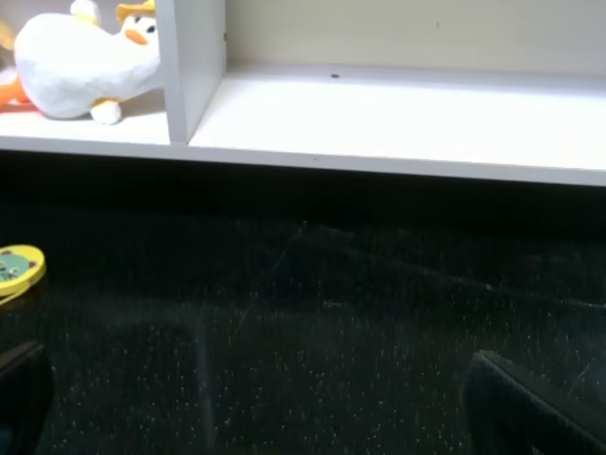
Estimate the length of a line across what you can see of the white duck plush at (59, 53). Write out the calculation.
True size ≈ 7.5 cm
Edges: (59, 15), (59, 118)
Size in pixels = 118 − 15 = 103 px
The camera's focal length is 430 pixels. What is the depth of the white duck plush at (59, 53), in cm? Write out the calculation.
Distance from the camera = focal length × true size / size in pixels = 430 × 7.5 / 103 = 31.3 cm
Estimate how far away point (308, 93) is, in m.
0.388
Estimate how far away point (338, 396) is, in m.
0.252
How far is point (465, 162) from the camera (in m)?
0.295
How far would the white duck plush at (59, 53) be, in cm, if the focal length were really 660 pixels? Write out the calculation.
Distance from the camera = focal length × true size / size in pixels = 660 × 7.5 / 103 = 48.1 cm
